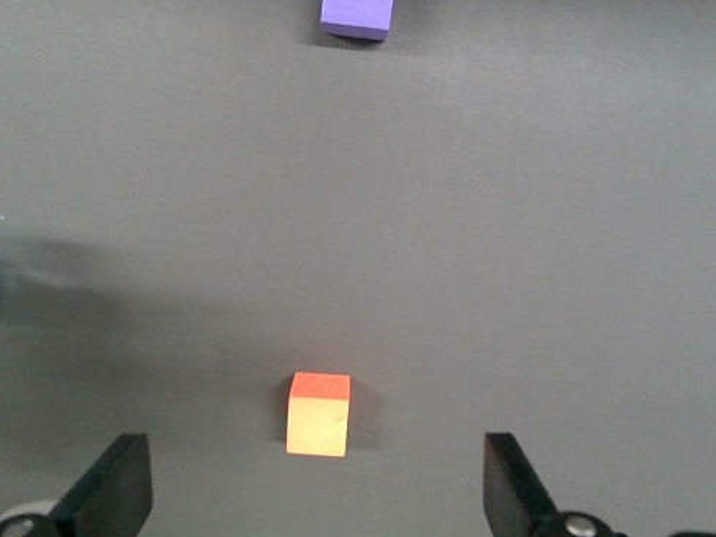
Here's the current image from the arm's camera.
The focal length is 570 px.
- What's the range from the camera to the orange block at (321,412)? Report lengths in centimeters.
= 57.5
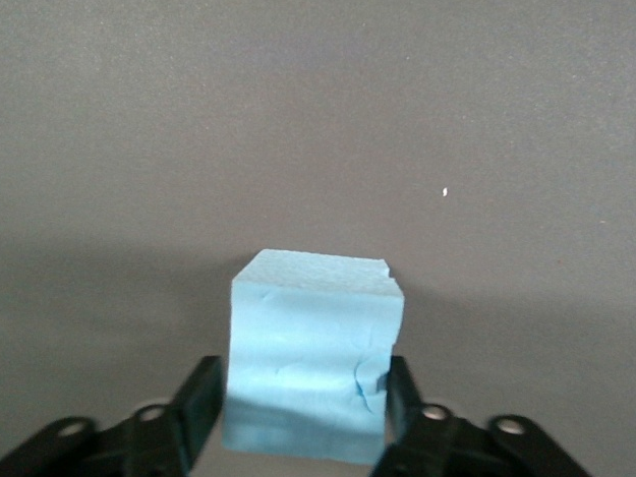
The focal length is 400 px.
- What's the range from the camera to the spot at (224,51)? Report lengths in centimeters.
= 17.4
